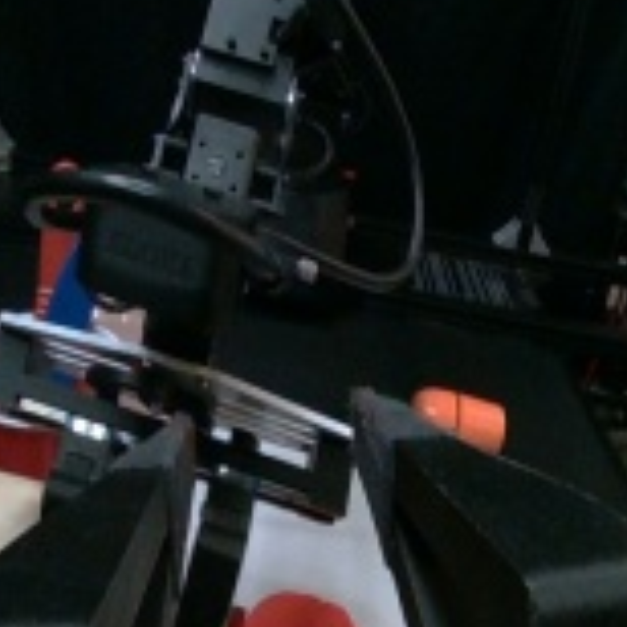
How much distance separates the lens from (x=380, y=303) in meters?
0.731

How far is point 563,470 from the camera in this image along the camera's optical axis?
1.833 feet

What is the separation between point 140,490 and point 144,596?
13mm

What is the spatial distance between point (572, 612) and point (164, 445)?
2.99 inches

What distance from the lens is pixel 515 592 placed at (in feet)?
0.257

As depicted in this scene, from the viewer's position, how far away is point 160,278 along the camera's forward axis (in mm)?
187

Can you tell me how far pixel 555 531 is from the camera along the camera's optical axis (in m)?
0.084

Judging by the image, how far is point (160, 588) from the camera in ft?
0.365

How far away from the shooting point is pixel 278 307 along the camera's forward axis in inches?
26.92

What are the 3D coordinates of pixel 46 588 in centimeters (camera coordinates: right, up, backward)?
(-3.4, -2.6, -7.7)

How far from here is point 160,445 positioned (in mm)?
121

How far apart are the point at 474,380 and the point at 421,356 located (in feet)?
0.180

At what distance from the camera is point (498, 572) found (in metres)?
0.082

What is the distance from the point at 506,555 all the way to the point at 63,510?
6.5 centimetres

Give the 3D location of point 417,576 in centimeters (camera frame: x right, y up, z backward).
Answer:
(1.9, -3.7, -11.9)

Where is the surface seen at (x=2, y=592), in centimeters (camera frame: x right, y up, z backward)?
(-3.9, -2.6, -7.6)
